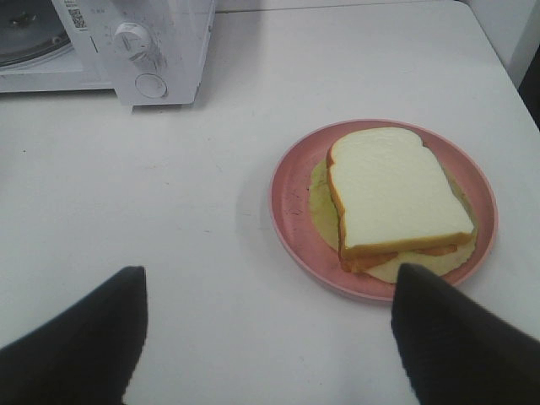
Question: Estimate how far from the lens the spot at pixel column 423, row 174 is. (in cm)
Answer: The depth is 37.9 cm.

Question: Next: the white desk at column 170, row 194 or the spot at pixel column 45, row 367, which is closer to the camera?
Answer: The spot at pixel column 45, row 367 is nearer.

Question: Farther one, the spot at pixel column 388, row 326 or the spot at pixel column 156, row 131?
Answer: The more distant is the spot at pixel column 156, row 131.

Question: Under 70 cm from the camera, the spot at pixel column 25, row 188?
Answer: yes

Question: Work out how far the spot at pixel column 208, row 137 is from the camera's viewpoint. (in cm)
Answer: I'd estimate 50.2 cm.

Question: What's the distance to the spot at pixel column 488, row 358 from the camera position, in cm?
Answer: About 7.6 cm from the camera.

